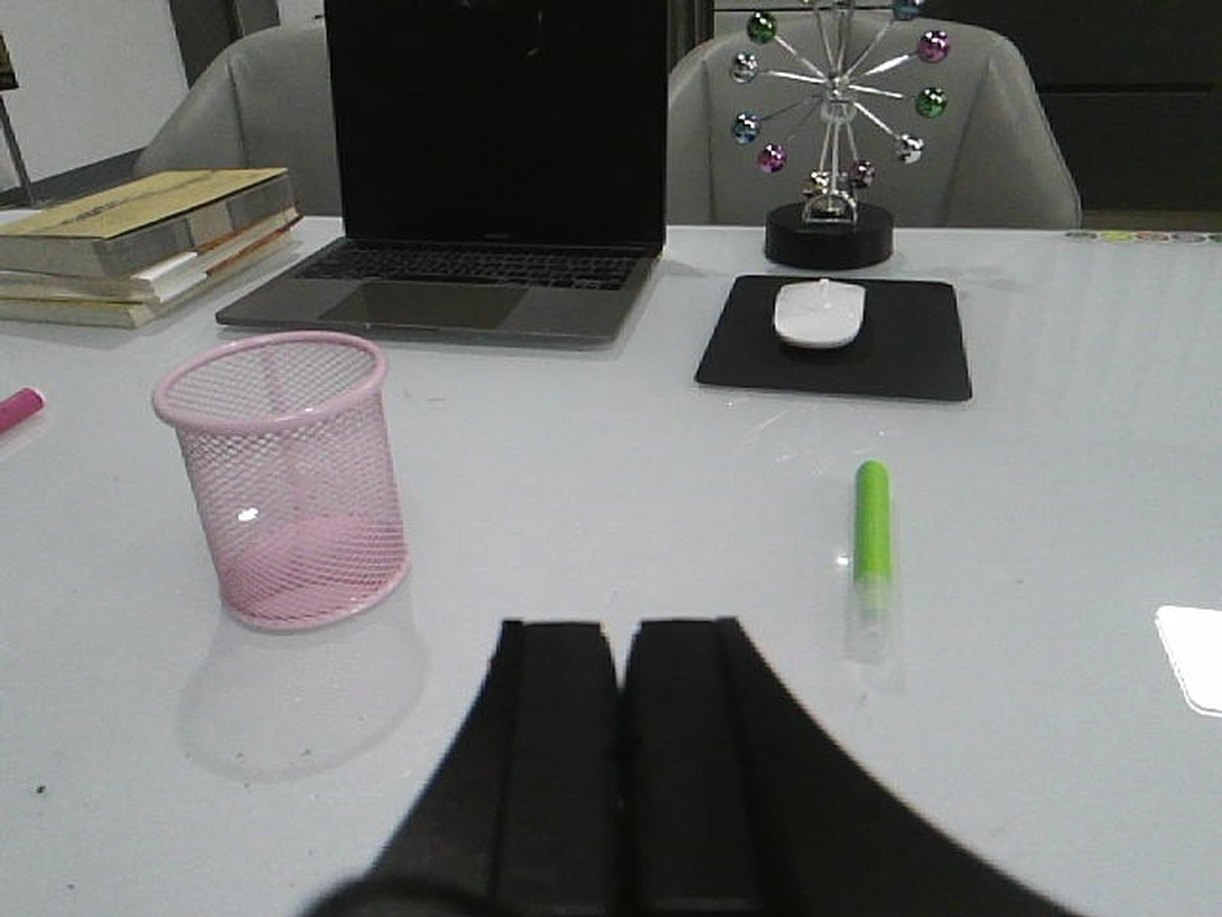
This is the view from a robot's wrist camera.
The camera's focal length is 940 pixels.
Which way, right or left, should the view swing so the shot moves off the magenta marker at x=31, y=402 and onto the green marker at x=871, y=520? right
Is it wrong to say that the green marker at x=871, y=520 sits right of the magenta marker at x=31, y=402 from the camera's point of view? no
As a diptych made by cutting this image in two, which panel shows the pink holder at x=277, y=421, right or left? left
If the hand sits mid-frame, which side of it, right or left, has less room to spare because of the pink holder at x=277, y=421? left
